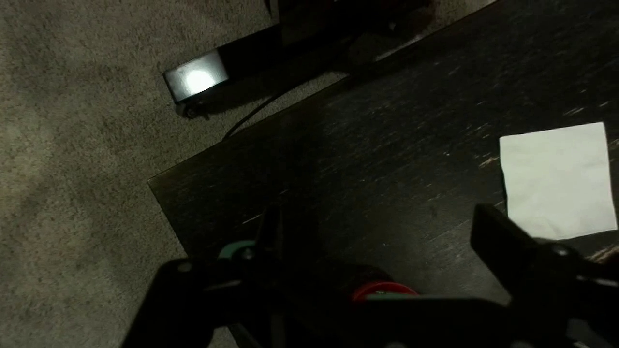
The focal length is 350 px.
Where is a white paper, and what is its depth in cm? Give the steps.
Location: (556, 183)
Endpoints: (550, 129), (566, 239)
Apparent span = √((566 - 550)² + (239 - 129)²) = 111 px
Physical span ≈ 16.7 cm
Depth = focal length · physical span / apparent span = 350 · 16.7 / 111 = 52.7 cm
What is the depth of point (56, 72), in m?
0.893
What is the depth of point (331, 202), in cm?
51.0
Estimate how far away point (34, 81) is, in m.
0.890
